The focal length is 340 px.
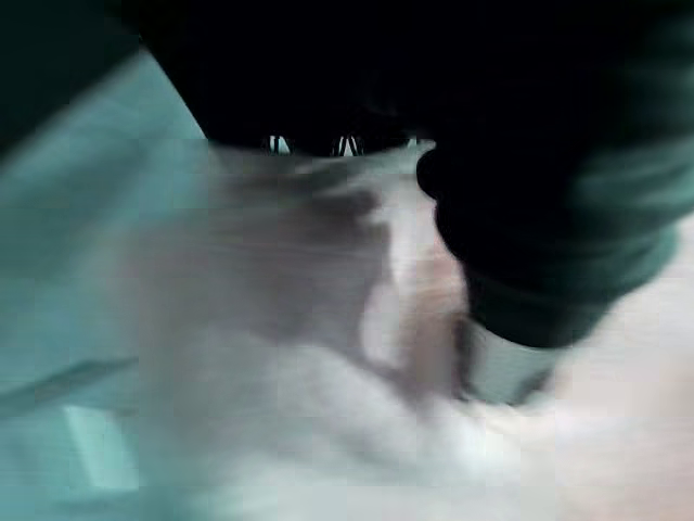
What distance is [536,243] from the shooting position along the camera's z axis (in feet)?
0.198

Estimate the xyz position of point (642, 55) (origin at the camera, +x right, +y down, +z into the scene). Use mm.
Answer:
(32, -25, 37)

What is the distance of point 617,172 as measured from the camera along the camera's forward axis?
0.047m

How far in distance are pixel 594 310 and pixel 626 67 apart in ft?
0.151

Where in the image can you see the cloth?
(325, 359)

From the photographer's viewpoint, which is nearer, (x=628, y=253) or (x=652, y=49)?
(x=652, y=49)

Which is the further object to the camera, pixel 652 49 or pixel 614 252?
pixel 614 252

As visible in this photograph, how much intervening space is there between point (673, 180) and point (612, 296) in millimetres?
29

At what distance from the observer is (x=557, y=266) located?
0.203 feet

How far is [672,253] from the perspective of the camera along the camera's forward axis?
0.203 ft

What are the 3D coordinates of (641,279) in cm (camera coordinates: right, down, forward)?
(5.4, 0.0, 6.4)

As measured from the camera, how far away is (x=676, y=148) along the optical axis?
41 mm

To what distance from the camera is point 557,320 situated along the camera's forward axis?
0.071m

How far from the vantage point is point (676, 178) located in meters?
0.044

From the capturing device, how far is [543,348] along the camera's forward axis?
0.253ft

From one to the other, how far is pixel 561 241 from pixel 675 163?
0.060 feet
